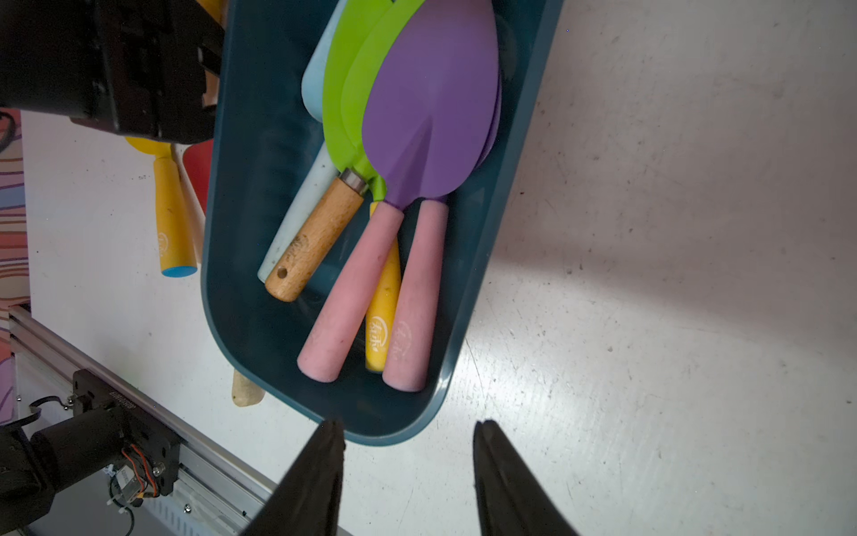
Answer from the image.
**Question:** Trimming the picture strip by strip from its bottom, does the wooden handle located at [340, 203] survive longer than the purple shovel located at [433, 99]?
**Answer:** no

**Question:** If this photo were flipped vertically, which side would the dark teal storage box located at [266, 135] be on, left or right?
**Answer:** left

